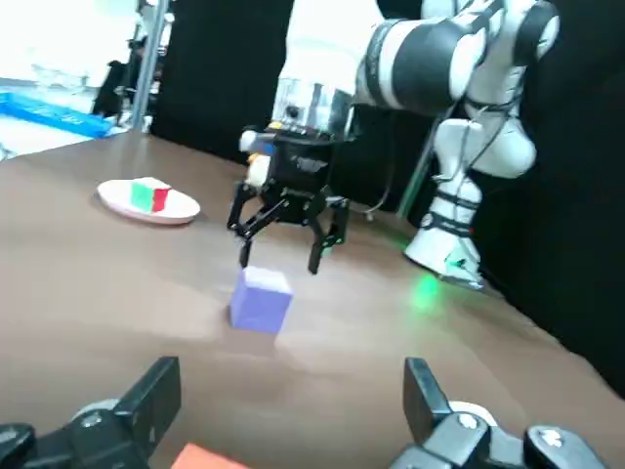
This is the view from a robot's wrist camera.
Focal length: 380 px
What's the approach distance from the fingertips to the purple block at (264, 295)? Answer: 28.9 centimetres
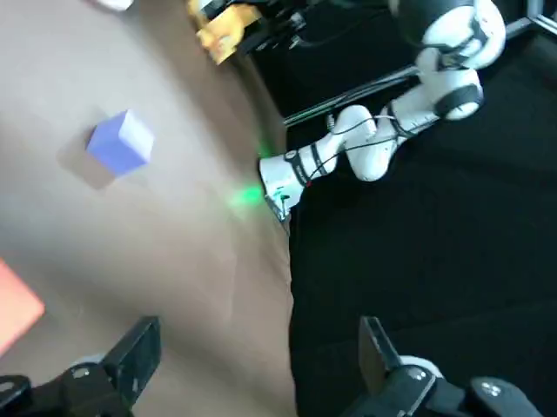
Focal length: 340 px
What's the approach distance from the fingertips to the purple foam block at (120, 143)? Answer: 31.2 centimetres
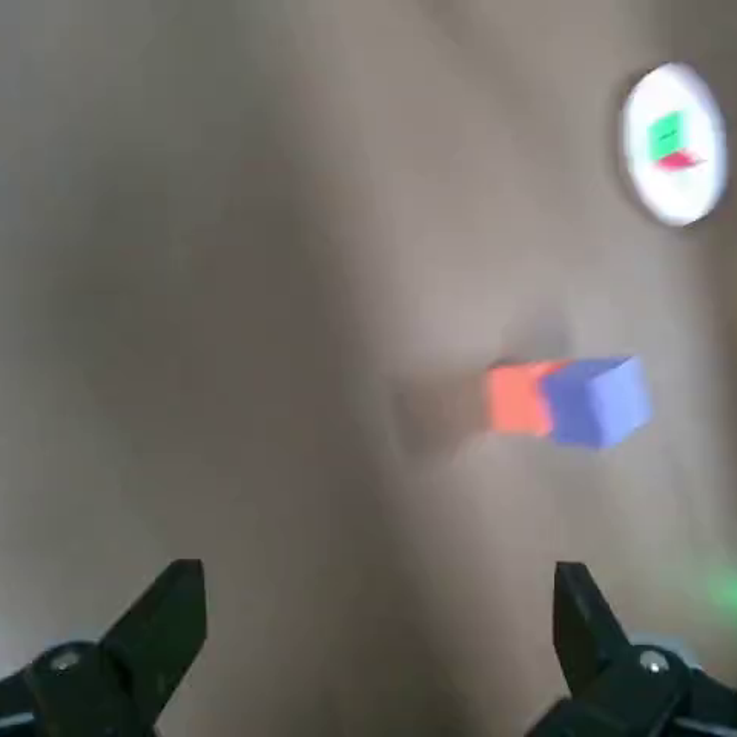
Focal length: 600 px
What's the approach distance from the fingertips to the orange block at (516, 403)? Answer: 38.6 centimetres
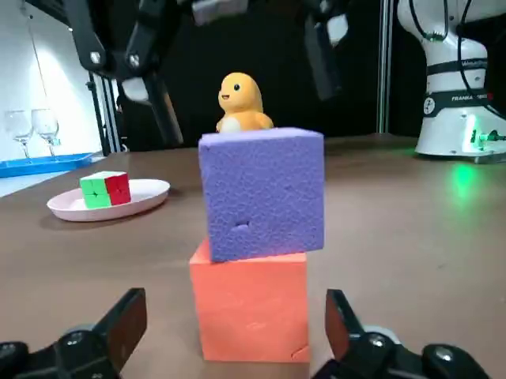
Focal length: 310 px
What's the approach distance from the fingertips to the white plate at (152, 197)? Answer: 30.6 centimetres
